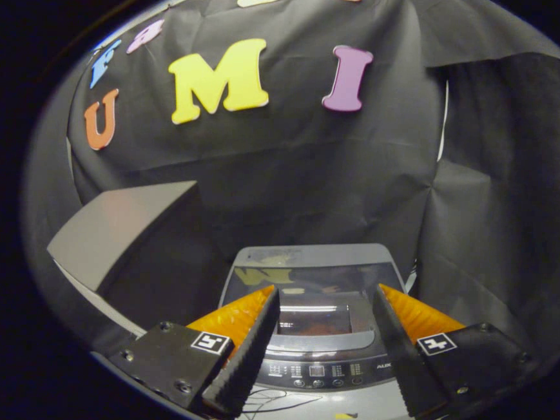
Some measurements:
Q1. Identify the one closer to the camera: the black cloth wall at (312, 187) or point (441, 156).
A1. Point (441, 156)

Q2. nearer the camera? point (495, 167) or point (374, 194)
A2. Point (495, 167)

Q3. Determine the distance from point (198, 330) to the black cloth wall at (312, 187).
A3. Approximately 73.6 cm

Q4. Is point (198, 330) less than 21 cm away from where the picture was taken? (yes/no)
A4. Yes

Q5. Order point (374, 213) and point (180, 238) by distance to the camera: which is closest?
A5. Point (180, 238)

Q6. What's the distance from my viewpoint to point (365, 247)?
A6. Approximately 40.7 cm

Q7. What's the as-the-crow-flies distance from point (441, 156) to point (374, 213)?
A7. Approximately 36.7 cm

